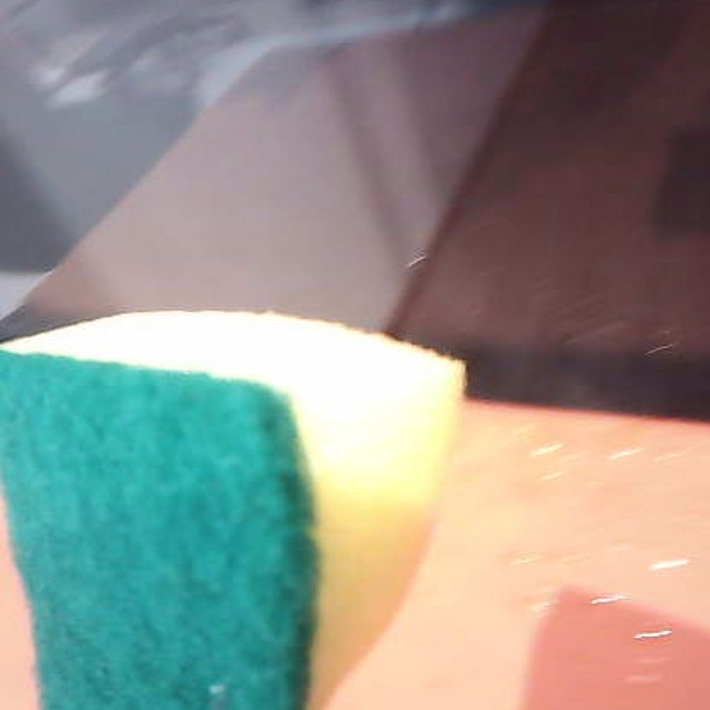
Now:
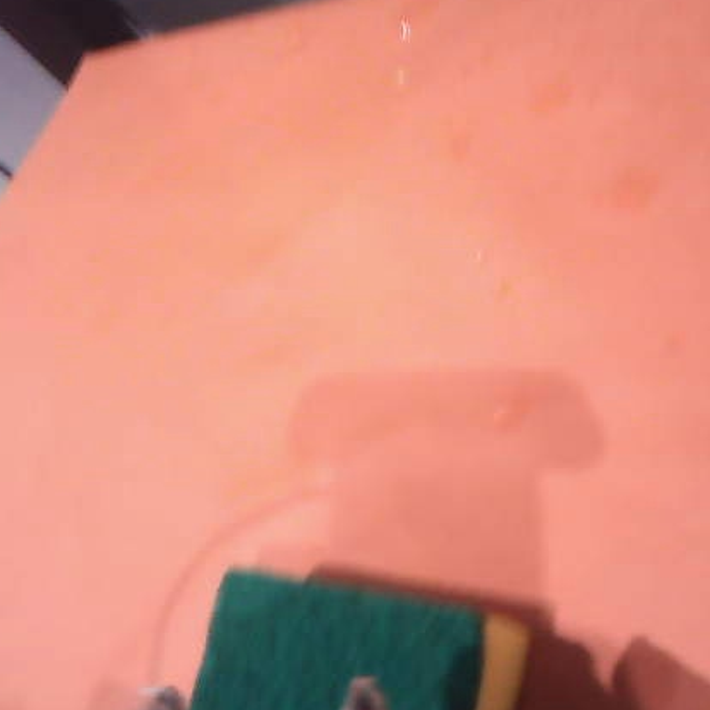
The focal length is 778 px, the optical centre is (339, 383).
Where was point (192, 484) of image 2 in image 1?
out of view
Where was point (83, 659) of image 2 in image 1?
out of view
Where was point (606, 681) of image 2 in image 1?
out of view
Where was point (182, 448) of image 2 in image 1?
[31, 696]
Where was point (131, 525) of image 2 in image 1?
out of view
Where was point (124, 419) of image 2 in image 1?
out of view
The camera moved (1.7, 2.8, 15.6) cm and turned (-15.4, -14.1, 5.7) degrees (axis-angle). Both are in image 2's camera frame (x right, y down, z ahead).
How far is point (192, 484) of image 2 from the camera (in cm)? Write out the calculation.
In image 1: out of view, so can't triangulate
Depth by eye: about 26.0 cm
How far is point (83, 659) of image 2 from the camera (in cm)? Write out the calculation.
In image 1: out of view, so can't triangulate
Depth by eye: about 24.8 cm
